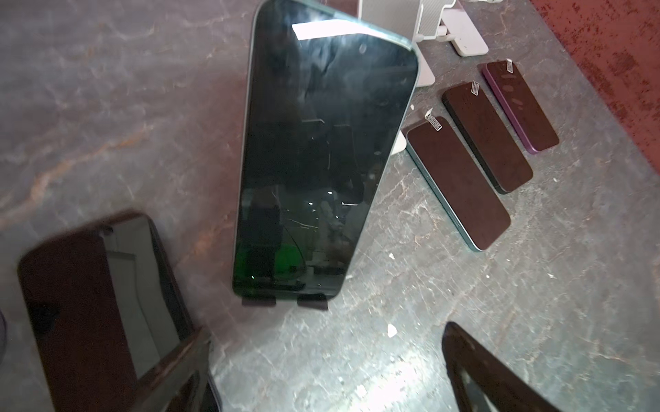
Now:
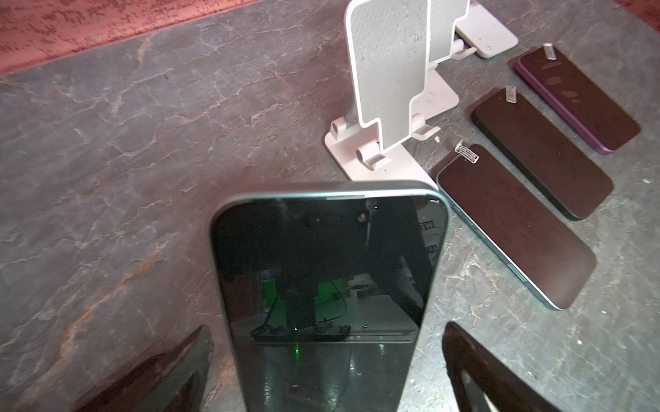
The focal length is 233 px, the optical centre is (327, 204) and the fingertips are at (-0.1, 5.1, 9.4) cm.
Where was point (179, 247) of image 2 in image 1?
[168, 132]
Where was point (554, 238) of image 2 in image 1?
[486, 201]
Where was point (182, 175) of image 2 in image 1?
[177, 71]
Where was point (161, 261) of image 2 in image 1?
[147, 140]
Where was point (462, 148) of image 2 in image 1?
[430, 117]
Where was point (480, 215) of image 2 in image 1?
[435, 170]
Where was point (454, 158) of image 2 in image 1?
[422, 123]
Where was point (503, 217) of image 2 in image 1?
[452, 176]
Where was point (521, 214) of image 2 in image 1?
[465, 178]
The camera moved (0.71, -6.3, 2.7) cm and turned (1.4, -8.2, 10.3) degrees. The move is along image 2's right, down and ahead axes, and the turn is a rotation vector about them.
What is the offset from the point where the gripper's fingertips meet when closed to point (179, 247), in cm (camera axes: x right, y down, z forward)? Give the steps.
In image 1: (168, 132)
Lens distortion: small, but non-square pixels can throw off triangulation
Estimated depth ≈ 19.1 cm
Right of the camera ≈ -12.1 cm
Down from the camera ≈ 3.3 cm
Offset = (right, down, depth) - fingertips = (-12.1, 3.3, 19.1) - (-0.1, 5.1, 9.4) = (-12.0, -1.8, 9.7) cm
Is that point where the fingertips would close? no
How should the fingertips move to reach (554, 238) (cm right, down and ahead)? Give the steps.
In image 1: (486, 201)
Lens distortion: small
Corrected for the turn = (486, 201) rotated by (-1.4, 8.2, -10.3) degrees = (537, 172)
Parallax in y = 172 - 238 = -66 px
Pixels from centre = 172 - 204 = -32 px
Depth = (focal length * move down - pixels from centre * move ahead) / parallax = (233 * (-6.3) - (-32) * 2.7) / (-66) = (-1467.9 - (-86.4)) / (-66) = -1381.5 / (-66) = 20.9 cm
Right of the camera ≈ 20.5 cm
Down from the camera ≈ 2.9 cm
Offset = (right, down, depth) - fingertips = (20.5, 2.9, 20.9) - (-0.1, 5.1, 9.4) = (20.6, -2.2, 11.5) cm
Is that point where the fingertips would close? no
